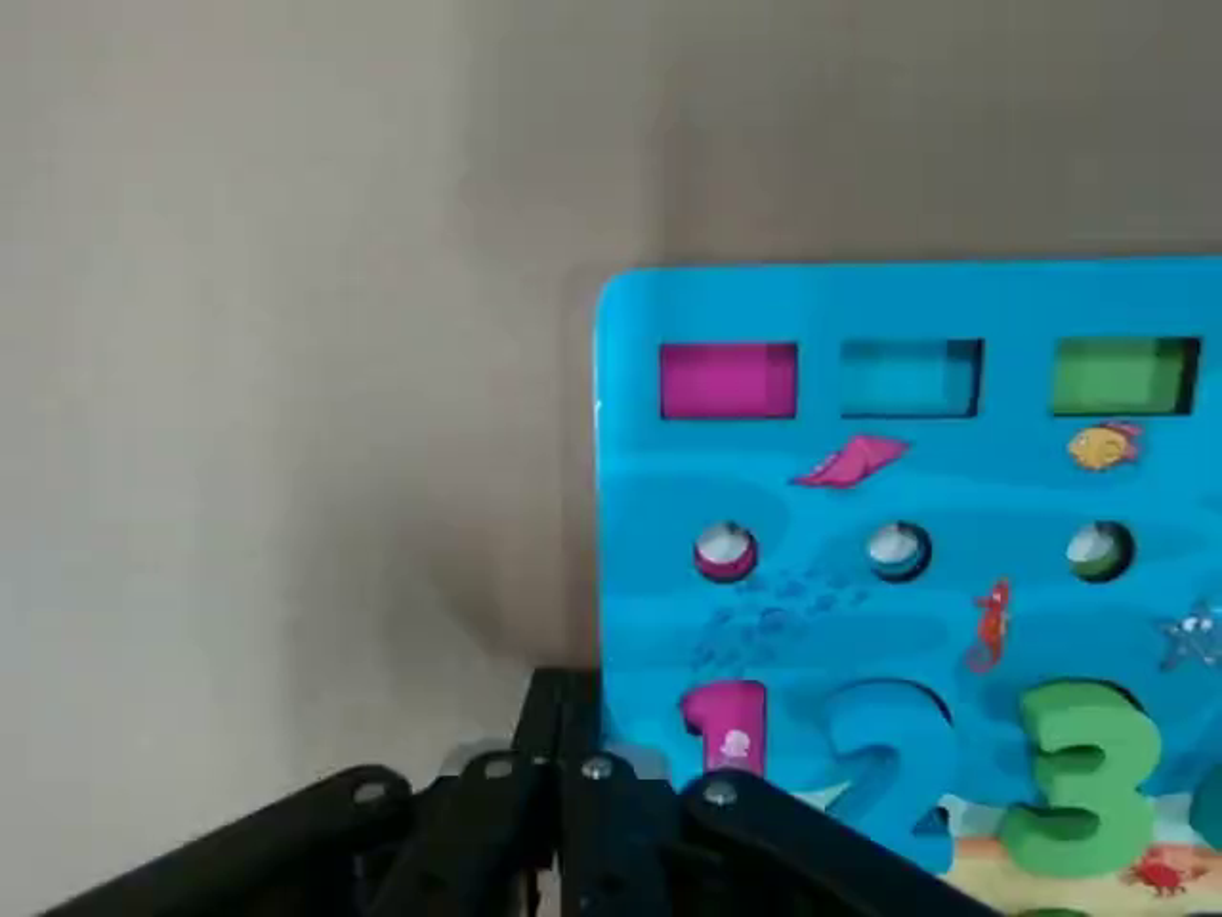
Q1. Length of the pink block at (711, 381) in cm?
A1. about 2.4 cm

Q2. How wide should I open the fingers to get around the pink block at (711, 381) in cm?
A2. about 1.3 cm

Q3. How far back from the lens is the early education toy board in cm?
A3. about 13.6 cm

